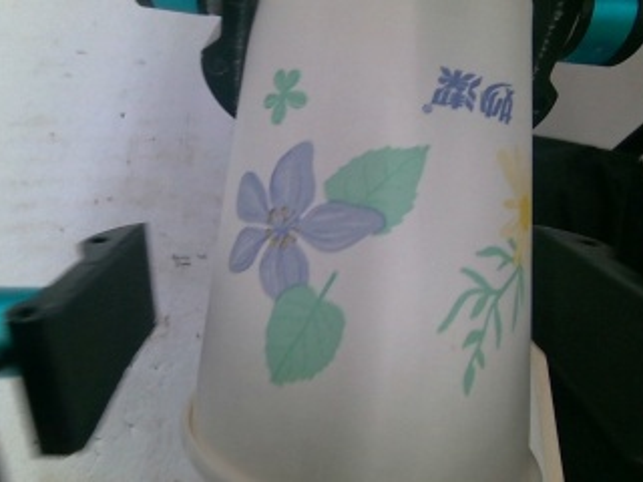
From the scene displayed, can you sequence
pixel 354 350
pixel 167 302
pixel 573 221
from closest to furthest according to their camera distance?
pixel 354 350 → pixel 167 302 → pixel 573 221

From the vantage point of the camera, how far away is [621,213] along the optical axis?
358 mm

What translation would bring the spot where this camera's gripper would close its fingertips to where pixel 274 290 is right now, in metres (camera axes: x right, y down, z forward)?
(-0.010, 0.001, -0.043)

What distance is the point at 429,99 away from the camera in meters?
0.070

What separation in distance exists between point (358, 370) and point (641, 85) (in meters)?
1.207

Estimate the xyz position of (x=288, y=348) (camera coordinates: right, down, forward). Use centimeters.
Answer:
(-0.5, 1.7, 7.0)

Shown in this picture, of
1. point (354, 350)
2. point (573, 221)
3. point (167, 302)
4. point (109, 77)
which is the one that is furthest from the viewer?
point (573, 221)

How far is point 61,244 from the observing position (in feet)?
0.642

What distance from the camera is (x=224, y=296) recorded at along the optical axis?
76mm

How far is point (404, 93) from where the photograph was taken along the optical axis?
0.070 metres

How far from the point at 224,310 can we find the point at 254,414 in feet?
0.059

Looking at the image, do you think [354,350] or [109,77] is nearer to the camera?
[354,350]

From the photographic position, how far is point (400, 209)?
68 mm

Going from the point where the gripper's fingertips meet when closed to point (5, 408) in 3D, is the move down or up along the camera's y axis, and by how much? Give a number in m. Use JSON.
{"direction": "down", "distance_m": 0.064}

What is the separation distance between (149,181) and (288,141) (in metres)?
0.157

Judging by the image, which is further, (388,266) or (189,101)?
(189,101)

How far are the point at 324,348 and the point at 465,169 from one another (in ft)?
0.120

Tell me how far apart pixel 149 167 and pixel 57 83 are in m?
0.069

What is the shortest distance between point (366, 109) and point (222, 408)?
0.056m

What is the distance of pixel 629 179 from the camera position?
374 mm

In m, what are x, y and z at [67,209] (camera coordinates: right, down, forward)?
(-0.121, -0.015, 0.200)

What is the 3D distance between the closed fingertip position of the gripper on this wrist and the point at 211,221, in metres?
0.110

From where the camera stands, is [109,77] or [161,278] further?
[109,77]

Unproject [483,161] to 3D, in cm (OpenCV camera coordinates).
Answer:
(2.6, -1.3, 7.3)

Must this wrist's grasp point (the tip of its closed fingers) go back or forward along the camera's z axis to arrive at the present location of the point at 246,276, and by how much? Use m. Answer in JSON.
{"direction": "back", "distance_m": 0.040}

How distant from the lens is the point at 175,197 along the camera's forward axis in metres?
0.208

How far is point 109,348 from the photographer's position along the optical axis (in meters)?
0.082
